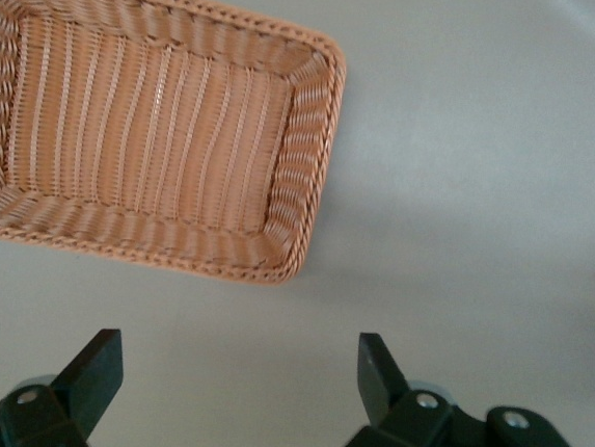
Seen from the wrist camera, the brown basket @ (x=118, y=116) is offset from the fingertips by 140 millimeters to the left.
The fingertips would draw even with the brown basket @ (x=118, y=116) after a forward move of 257 millimeters.
In the wrist view, the vertical jog that puts the tool tip in line with the brown basket @ (x=118, y=116) is 127 millimeters up.
